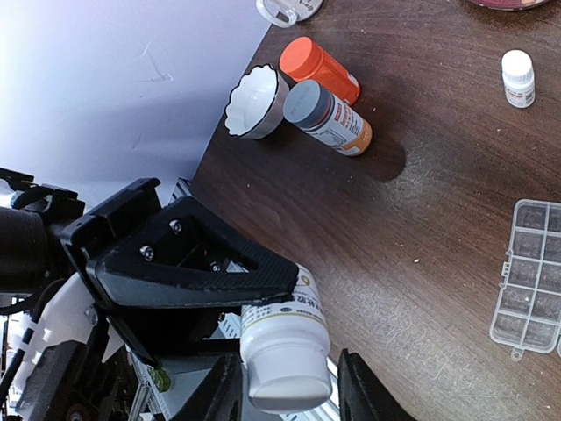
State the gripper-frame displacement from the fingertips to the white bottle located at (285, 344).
Left by 0 cm / up by 1 cm / forward by 0 cm
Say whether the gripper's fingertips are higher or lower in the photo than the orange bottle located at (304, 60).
Lower
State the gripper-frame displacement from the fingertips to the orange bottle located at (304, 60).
Right by 2 cm / up by 12 cm / forward by 28 cm
